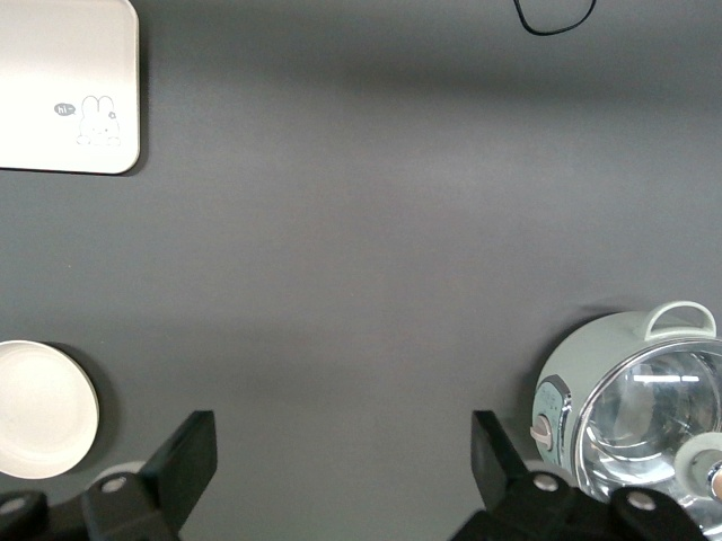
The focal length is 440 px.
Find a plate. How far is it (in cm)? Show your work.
Position in the image: (49, 400)
Edges: (49, 346), (49, 477)
Size in pixels = 477 − 346 = 131 px
Physical size ≈ 18.9 cm
Depth = focal length × physical size / size in pixels = 440 × 18.9 / 131 = 63.5 cm
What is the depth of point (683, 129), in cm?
53.4
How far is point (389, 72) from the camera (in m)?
0.54
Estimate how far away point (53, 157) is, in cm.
56.9
